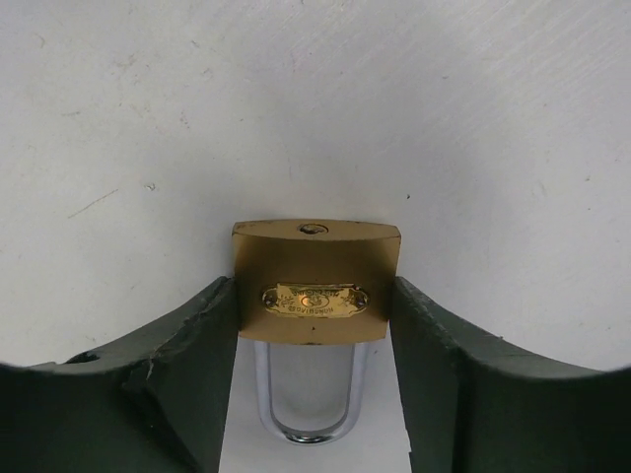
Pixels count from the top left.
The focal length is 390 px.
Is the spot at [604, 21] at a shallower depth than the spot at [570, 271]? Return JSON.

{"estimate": true}

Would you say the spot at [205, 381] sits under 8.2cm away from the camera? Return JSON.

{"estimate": false}

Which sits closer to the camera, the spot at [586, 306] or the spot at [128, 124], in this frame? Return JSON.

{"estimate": "spot at [128, 124]"}

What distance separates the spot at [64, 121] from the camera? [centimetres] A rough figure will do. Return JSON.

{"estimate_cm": 12}

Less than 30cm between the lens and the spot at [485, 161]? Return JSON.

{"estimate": true}

